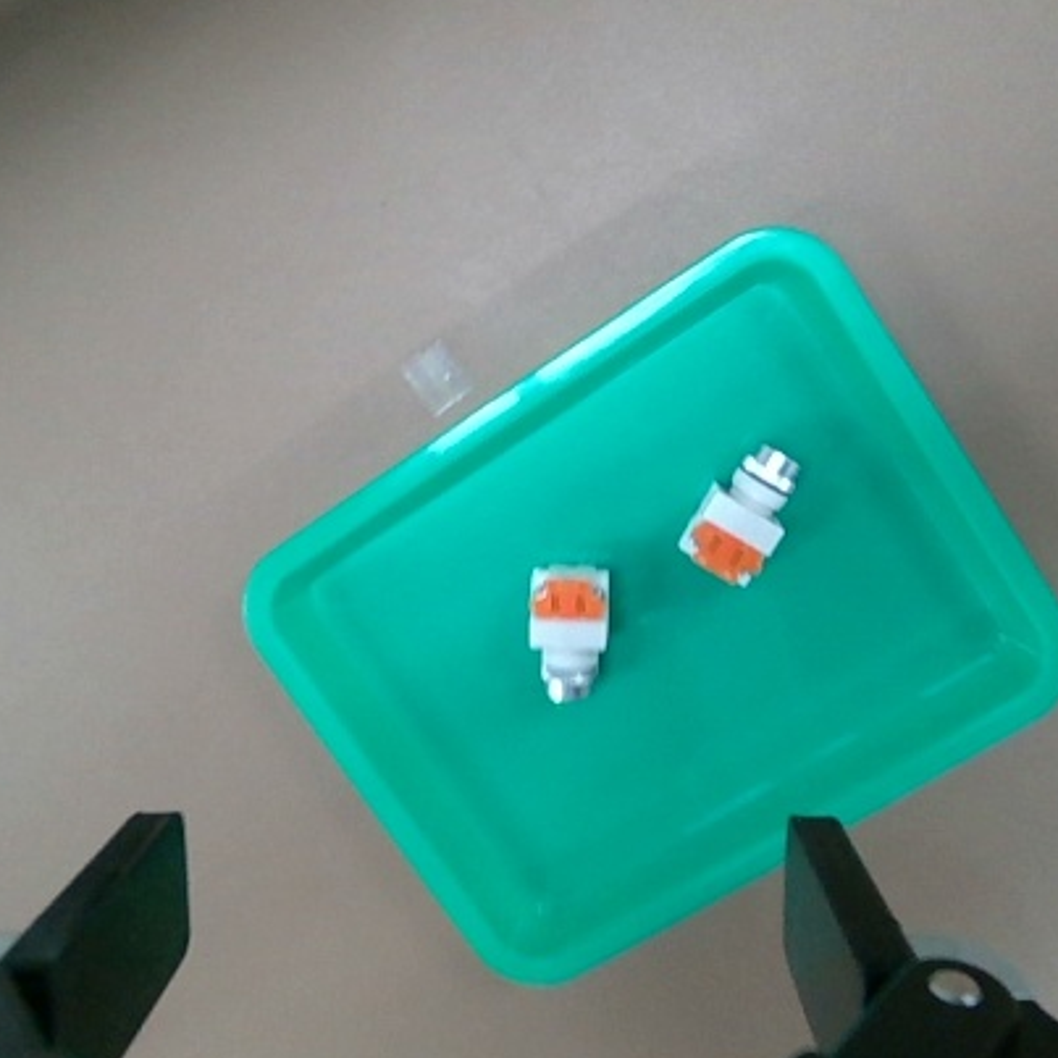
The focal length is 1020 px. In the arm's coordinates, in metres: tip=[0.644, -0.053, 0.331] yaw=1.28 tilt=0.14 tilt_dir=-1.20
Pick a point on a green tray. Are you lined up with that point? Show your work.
Green tray: at (899, 639)
Spot straight below the gripper: (609, 462)
Offset right in the image ≈ 0.140 m
Offset up in the image ≈ -0.087 m
Image right, in the arm's axes = (cos(yaw), sin(yaw)) = (cos(1.28), sin(1.28)) = (0.287, 0.958)
Image up, in the arm's axes = (-sin(yaw), cos(yaw)) = (-0.958, 0.287)
Move = offset right · image right + offset up · image up = 0.140 · (0.287, 0.958) + (-0.087) · (-0.958, 0.287) = (0.124, 0.109) m
Goal = tip + move = (0.644, -0.053) + (0.124, 0.109) = (0.768, 0.056) m
Length of the move = √(0.124² + 0.109²) = 0.165 m
Lined up (within 0.02 m)? 0.165 ≥ 0.02, so no
